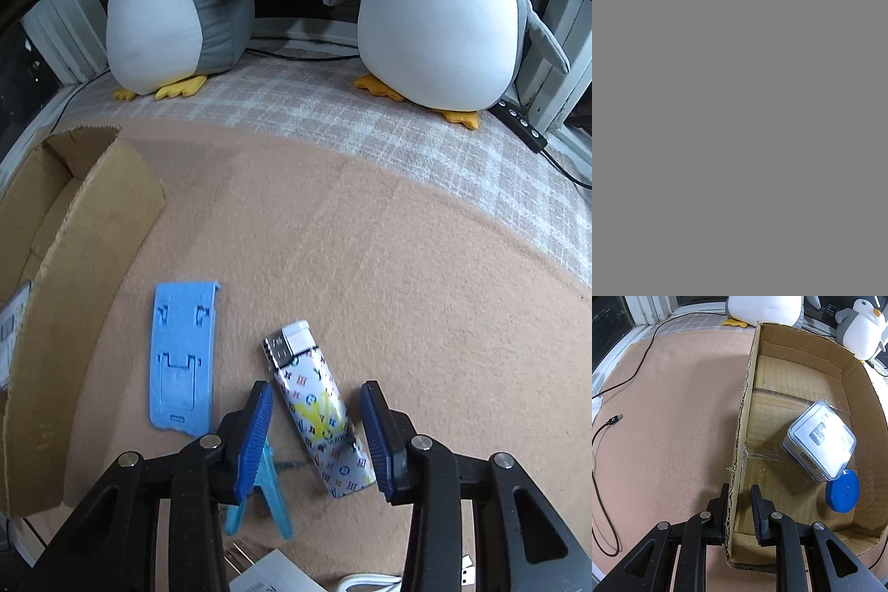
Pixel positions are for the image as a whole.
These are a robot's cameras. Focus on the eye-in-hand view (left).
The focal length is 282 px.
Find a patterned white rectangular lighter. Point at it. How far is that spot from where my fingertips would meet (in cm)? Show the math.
Where the fingertips would meet: pixel (316, 394), depth ≈ 12.9 cm
Patterned white rectangular lighter: pixel (313, 404), depth ≈ 11.5 cm
Ahead = object depth - fingertip depth = 11.5 - 12.9 = -1.4 cm
Right of the fingertips ≈ -0.1 cm
Down from the fingertips ≈ 0.1 cm
Total distance = √(ahead² + right² + down²) = √((-1.4)² + (-0.1)² + 0.1²) = 1.4 cm
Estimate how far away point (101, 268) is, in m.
0.118
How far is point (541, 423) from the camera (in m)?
0.115
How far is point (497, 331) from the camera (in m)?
0.128
